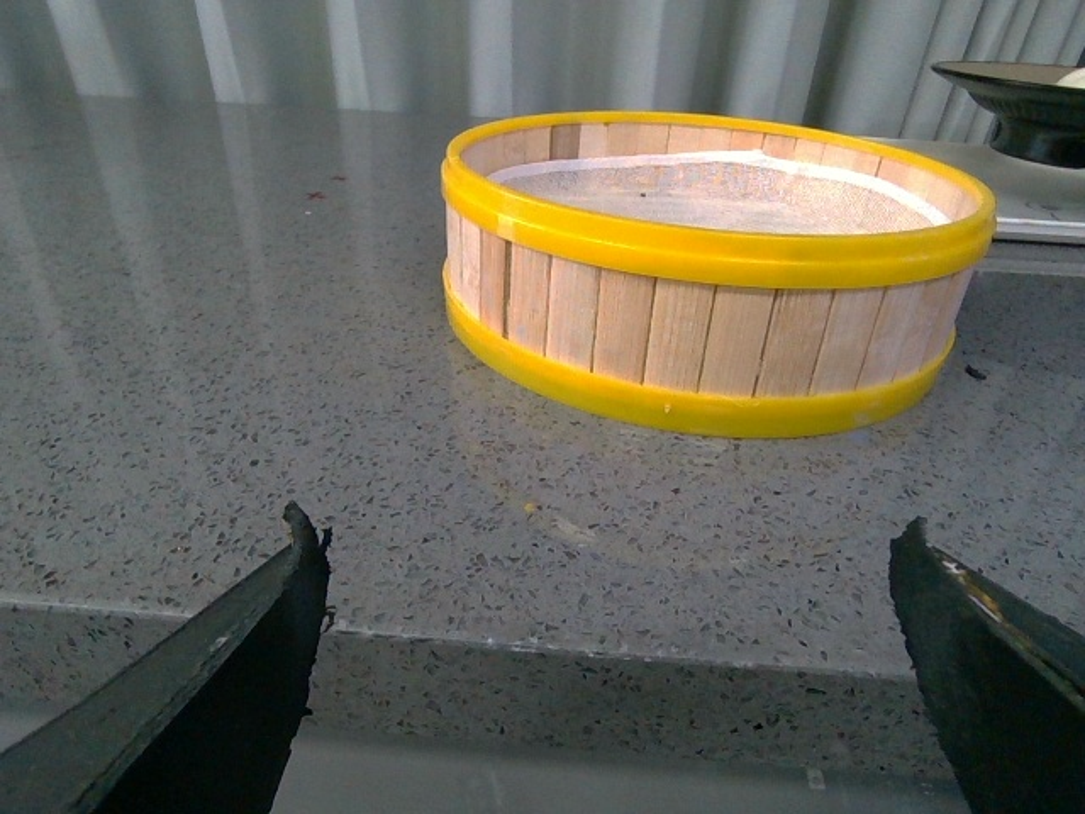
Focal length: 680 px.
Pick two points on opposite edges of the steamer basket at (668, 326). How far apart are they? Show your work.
Real span ~ 18.5 cm
Edges: (447, 246), (960, 303)
Span in pixels = sqrt((960 - 447)**2 + (303 - 246)**2) = 516 px
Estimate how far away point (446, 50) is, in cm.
72.2
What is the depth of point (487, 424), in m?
0.227
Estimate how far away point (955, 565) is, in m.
0.090
